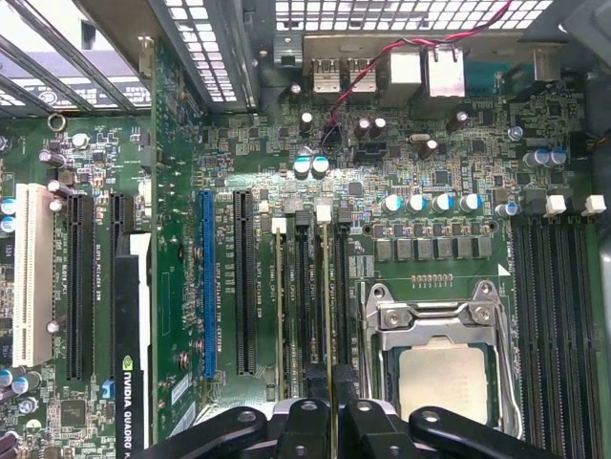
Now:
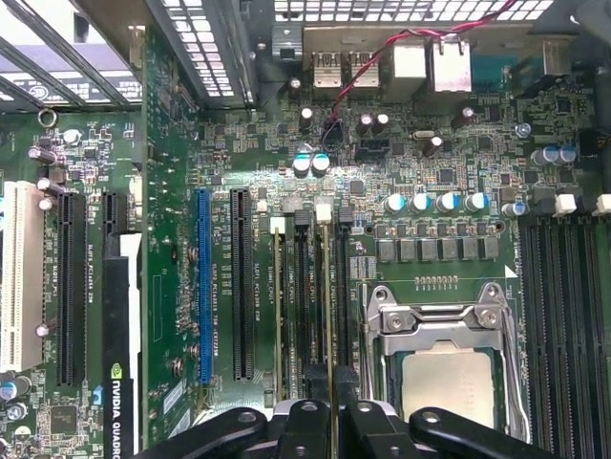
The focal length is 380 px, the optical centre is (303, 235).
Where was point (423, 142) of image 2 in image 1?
[419, 144]
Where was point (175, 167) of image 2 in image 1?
[181, 170]
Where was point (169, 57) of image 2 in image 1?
[176, 66]
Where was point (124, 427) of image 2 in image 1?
[135, 416]
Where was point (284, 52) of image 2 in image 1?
[285, 59]
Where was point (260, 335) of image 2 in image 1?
[262, 331]
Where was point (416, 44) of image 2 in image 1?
[412, 51]
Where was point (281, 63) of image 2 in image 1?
[282, 69]
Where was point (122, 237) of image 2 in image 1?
[132, 237]
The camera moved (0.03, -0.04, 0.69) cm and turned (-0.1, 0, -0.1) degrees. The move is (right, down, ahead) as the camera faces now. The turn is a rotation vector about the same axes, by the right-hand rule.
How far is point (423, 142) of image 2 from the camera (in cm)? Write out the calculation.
Same point in image 1: (419, 144)
Lens distortion: small
With the camera's turn undone = (419, 144) rotated by (0.1, 0, 0.1) degrees = (419, 144)
Shift in x = 419 - 423 = -4 px, too small to triangulate
Estimated depth: about 19.3 cm
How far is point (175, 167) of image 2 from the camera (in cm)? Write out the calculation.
Same point in image 1: (181, 170)
Lens distortion: small
With the camera's turn undone = (181, 170) rotated by (0.1, 0, 0.1) degrees = (181, 169)
Shift in x = 181 - 175 = 6 px, too small to triangulate
Estimated depth: about 14.3 cm
